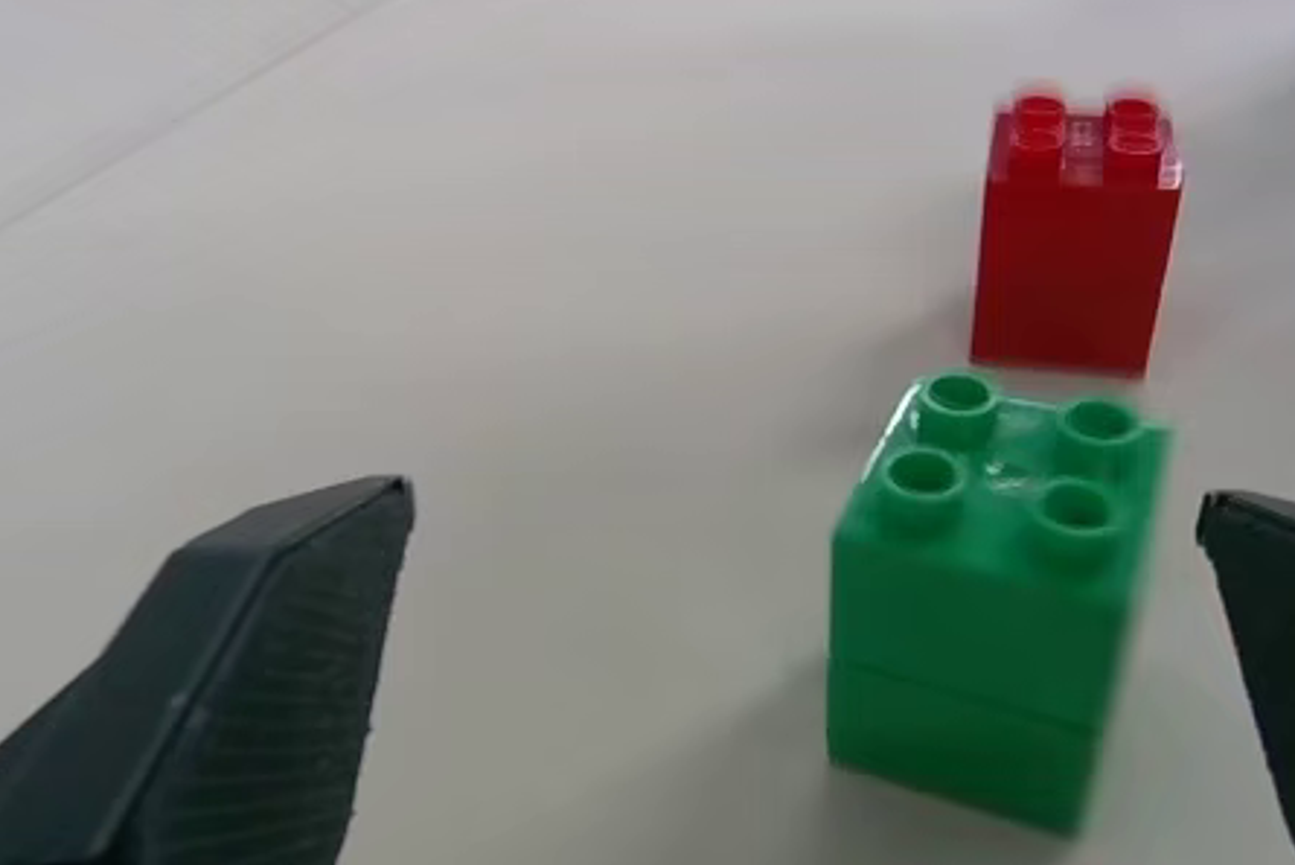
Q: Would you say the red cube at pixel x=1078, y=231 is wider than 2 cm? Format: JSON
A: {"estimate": true}
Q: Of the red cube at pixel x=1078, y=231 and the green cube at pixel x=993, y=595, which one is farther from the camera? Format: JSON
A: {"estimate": "red cube"}
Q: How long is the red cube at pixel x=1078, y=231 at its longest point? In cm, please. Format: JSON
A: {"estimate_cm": 5.0}
